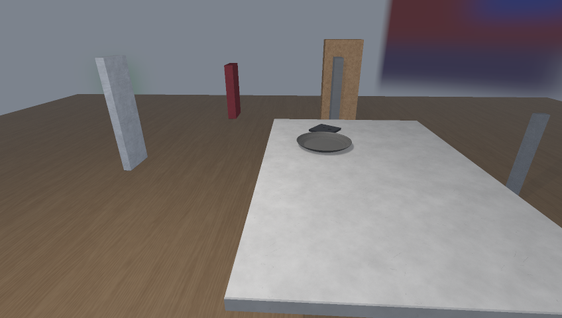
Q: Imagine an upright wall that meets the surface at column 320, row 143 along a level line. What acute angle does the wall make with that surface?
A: 90°.
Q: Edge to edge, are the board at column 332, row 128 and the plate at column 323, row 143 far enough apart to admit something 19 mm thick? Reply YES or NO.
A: NO.
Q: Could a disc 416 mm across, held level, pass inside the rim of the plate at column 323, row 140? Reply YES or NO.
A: NO.
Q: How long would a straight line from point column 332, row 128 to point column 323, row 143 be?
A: 158 mm.
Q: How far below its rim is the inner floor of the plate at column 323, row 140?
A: 18 mm.
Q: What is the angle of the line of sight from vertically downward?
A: 66°.
